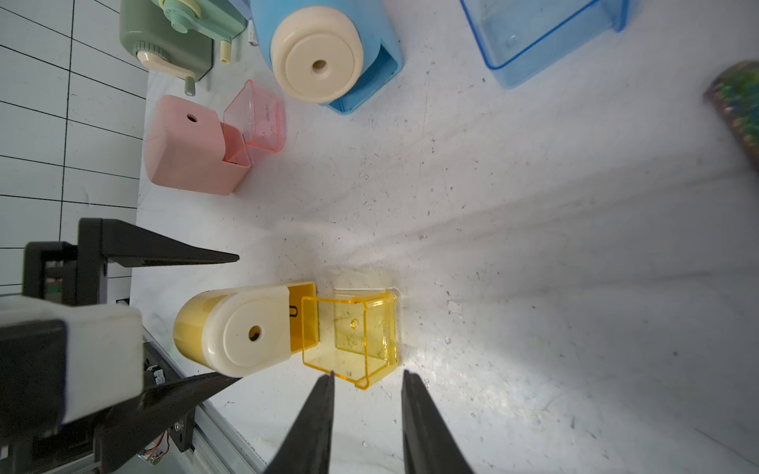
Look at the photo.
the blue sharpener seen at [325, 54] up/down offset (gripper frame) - Up by 10 centimetres.
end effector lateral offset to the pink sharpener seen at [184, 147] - Left by 16 centimetres.
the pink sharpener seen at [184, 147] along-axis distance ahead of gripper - 17 centimetres.
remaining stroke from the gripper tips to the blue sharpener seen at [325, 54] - 10 centimetres.
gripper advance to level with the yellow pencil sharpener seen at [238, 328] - 5 centimetres.
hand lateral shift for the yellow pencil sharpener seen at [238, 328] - Left by 8 centimetres.
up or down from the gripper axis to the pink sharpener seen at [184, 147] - Up.
